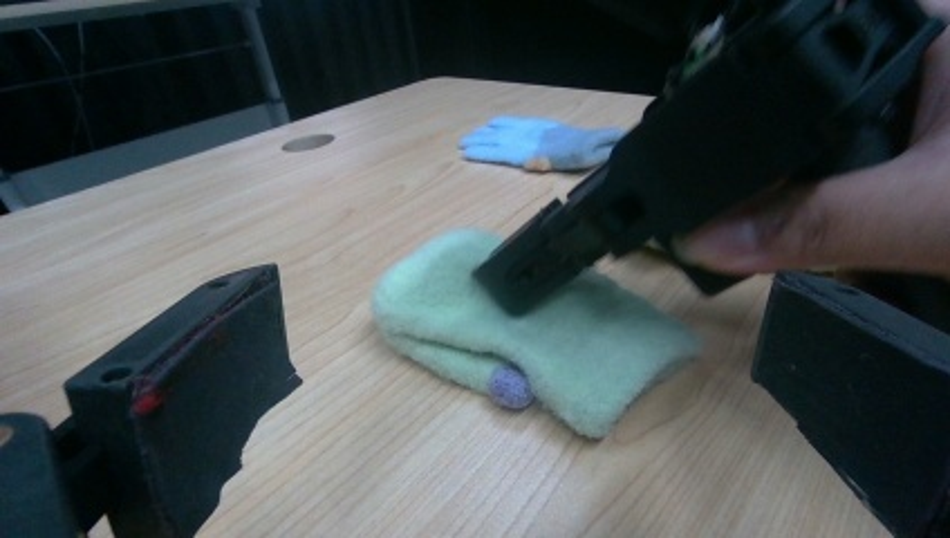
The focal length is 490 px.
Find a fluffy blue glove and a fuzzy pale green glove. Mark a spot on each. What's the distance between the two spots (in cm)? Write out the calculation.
Fluffy blue glove: at (538, 144), depth ≈ 35.5 cm
Fuzzy pale green glove: at (585, 353), depth ≈ 16.2 cm
Offset in the image plane ≈ 11.9 cm
Depth offset = 35.5 - 16.2 = 19.3 cm
Straight-line distance = √(offset in the image plane² + depth offset²) = √(11.9² + 19.3²) = 22.7 cm
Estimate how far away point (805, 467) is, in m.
0.138
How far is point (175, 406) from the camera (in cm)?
6.2
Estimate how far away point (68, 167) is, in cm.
132.1
